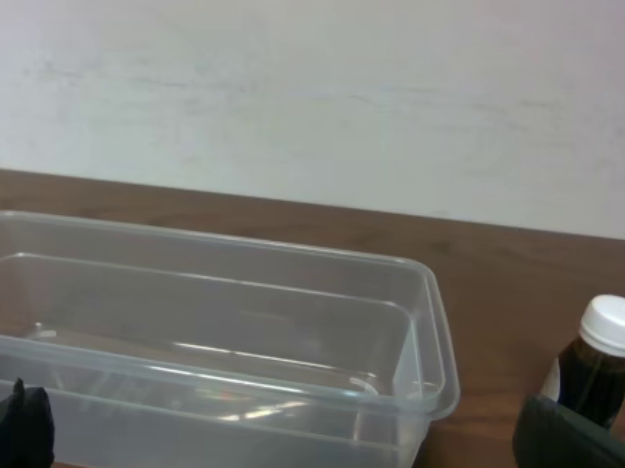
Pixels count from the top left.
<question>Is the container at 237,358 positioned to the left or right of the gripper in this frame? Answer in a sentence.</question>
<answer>With respect to the fingers, the container at 237,358 is located on the left.</answer>
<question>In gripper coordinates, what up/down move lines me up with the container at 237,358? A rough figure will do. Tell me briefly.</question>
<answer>Shift 15 centimetres down.</answer>
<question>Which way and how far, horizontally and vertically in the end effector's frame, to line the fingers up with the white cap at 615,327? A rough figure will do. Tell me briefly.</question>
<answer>Move 17 centimetres right and 6 centimetres down.</answer>
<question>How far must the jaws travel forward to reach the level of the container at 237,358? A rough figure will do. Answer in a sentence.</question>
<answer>In the pointing direction, the distance still to close between the jaws and the container at 237,358 is 22 centimetres.</answer>
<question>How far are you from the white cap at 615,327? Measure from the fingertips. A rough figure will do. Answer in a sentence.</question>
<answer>From the end effector fingertips to the white cap at 615,327 it is 22 centimetres.</answer>
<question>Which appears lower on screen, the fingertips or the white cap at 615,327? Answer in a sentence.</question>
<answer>The fingertips are lower in the picture.</answer>
